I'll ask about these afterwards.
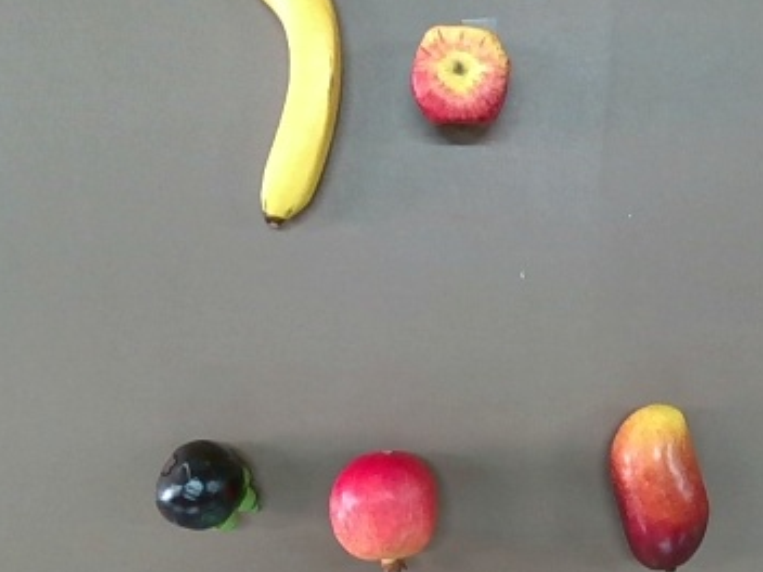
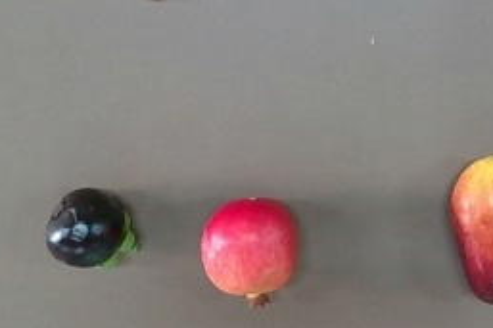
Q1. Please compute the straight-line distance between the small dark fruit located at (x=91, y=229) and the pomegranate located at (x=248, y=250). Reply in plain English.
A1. The small dark fruit located at (x=91, y=229) and the pomegranate located at (x=248, y=250) are 124 millimetres apart.

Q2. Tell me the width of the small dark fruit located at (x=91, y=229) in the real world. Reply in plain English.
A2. The breadth of the small dark fruit located at (x=91, y=229) is about 65 millimetres.

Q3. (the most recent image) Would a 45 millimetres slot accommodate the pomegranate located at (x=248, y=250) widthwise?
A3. no

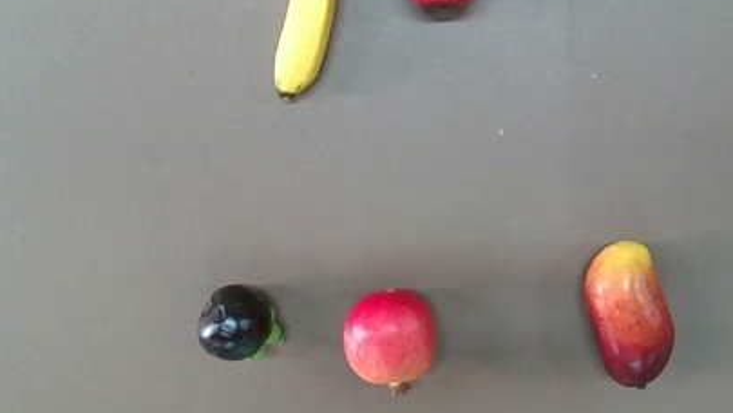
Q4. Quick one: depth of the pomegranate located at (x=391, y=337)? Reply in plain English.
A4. The distance between the lens and the pomegranate located at (x=391, y=337) is 554 millimetres.

